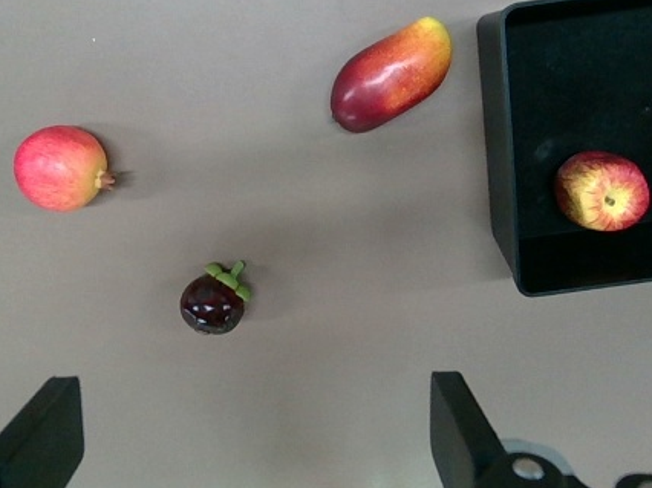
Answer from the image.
**How far from the tips of my gripper is the box at <499, 159> (centimeters)?**
39.0 cm.

